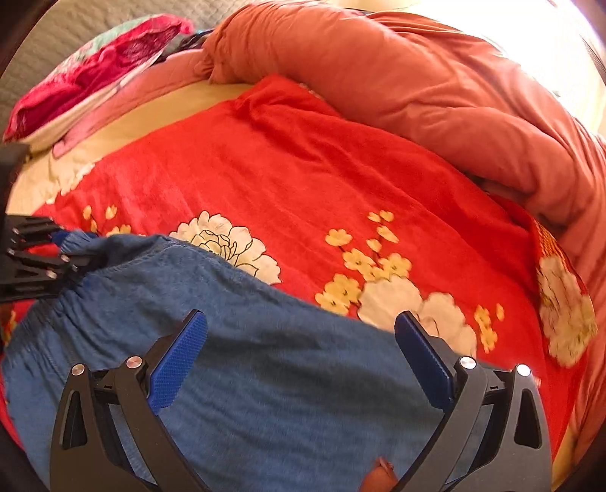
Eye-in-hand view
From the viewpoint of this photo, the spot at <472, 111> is 0.213 m away.
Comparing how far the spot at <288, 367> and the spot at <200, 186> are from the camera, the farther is the spot at <200, 186>.
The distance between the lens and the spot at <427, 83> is 0.238 m.
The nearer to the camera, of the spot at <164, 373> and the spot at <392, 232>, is the spot at <164, 373>.
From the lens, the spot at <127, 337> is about 0.117 m away.
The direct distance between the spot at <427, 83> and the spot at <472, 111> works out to 0.077 m.
